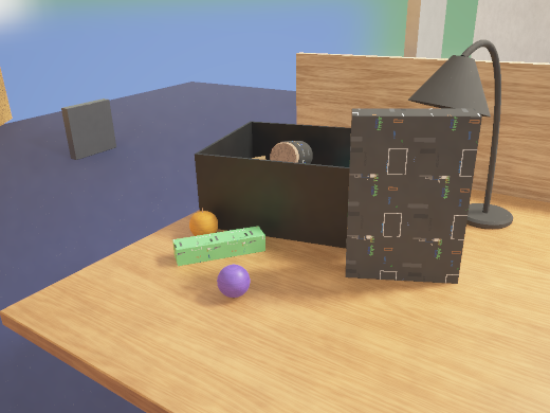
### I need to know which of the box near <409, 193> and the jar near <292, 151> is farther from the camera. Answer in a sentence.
I'd go with the jar.

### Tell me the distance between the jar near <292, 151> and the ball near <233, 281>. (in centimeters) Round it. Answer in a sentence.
My estimate is 41 cm.

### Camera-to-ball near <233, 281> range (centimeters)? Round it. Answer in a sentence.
It's roughly 84 cm from the lens.

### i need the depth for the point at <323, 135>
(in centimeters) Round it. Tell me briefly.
126 cm, roughly.

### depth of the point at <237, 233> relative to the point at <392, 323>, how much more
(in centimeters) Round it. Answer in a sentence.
It's 22 cm farther away.

